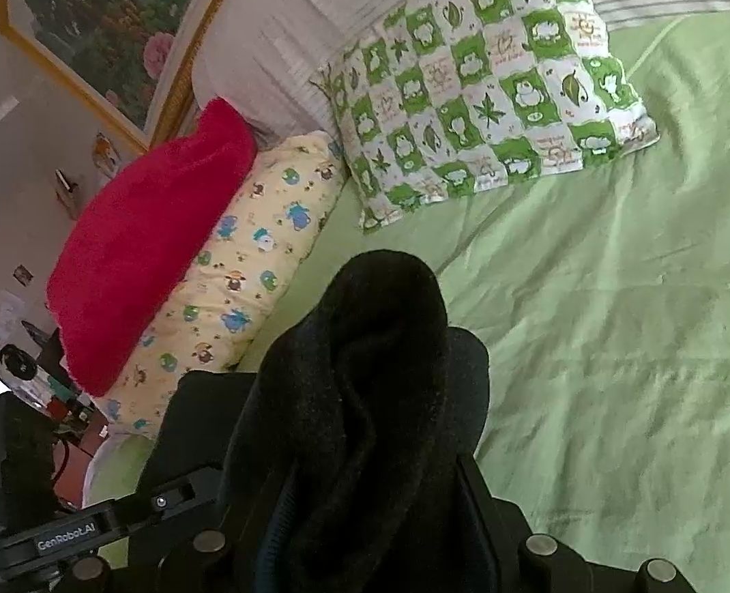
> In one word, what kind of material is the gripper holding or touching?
Fabric
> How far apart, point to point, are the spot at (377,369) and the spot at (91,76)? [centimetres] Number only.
151.6
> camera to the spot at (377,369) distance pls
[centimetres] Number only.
11.7
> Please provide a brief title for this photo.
Robotic Gripper Above a Bed
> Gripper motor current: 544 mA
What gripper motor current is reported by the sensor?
The reported gripper motor current is 544 mA.
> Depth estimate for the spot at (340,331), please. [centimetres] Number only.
12.1
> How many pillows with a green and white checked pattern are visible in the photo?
One pillow
